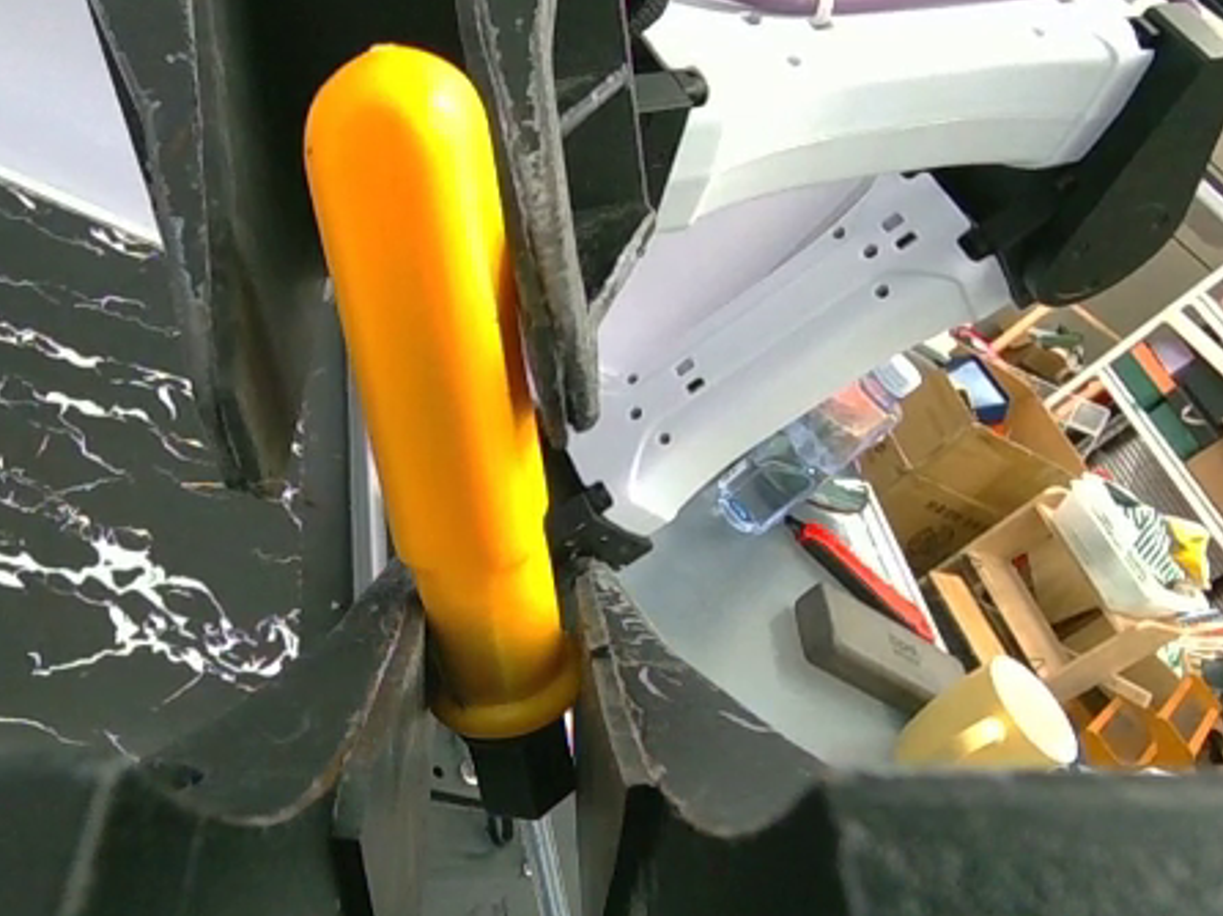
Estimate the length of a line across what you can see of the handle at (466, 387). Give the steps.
Real size ≈ 1.6 cm
Opposite edges: (362, 408), (523, 376)
Size in the image = √((523 - 362)² + (408 - 376)²) = 164 px
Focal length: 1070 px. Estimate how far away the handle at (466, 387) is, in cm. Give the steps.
Distance from the camera = focal length · real size / size in the image = 1070 · 1.6 / 164 = 10.4 cm
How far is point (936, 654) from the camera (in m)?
0.86
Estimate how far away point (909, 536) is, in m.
2.93
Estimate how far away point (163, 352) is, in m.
0.61
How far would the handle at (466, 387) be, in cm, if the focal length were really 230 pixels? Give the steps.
Distance from the camera = focal length · real size / size in the image = 230 · 1.6 / 164 = 2.2 cm
